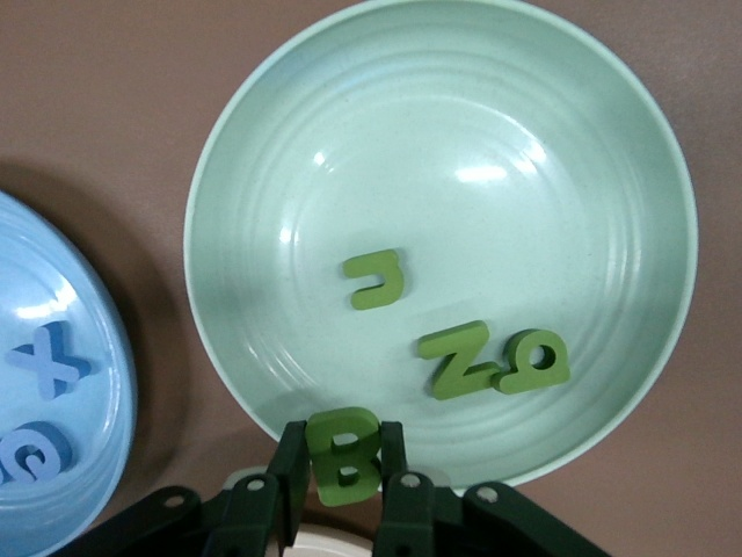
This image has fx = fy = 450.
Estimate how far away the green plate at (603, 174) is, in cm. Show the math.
Physical size ≈ 19.6 cm
Edge pixels: (198, 161), (688, 305)
Apparent size = √((688 - 198)² + (305 - 161)²) = 511 px
Depth = focal length · physical size / apparent size = 450 · 19.6 / 511 = 17.3 cm
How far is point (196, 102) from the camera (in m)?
0.201
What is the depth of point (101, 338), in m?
0.219
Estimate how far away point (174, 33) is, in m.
0.197
